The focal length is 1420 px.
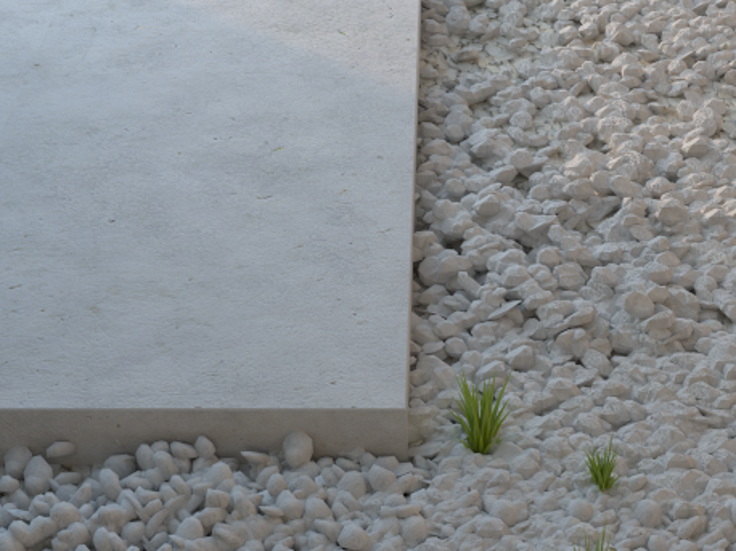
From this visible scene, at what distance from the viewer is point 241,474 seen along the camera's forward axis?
2.06m

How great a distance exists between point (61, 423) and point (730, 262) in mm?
1147

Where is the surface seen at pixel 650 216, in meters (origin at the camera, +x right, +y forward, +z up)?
(0.51, 2.55, 0.11)

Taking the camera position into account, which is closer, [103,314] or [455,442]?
[455,442]

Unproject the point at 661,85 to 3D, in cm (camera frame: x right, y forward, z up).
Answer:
(61, 294, 39)

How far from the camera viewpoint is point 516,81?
9.87ft

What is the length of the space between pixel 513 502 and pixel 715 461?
1.00ft

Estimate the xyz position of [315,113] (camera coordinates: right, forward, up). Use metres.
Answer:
(-0.10, 2.71, 0.31)

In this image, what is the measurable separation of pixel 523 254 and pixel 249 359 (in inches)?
22.1

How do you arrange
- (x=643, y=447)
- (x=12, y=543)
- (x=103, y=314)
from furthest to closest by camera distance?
(x=103, y=314) → (x=643, y=447) → (x=12, y=543)

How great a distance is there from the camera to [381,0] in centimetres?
308

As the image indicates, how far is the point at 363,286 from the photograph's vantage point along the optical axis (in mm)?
2273

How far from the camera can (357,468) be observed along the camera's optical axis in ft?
6.79

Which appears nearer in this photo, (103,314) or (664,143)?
(103,314)

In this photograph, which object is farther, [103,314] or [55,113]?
[55,113]

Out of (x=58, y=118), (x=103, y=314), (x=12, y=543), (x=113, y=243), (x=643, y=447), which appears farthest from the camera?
(x=58, y=118)

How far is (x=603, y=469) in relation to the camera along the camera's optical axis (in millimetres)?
1983

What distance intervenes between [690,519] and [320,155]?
101 centimetres

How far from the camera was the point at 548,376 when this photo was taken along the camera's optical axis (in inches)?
87.5

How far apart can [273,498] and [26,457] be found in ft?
1.26

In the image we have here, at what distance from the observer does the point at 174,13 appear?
3.06 m

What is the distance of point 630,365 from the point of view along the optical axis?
7.24ft

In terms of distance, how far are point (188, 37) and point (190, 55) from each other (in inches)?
3.0
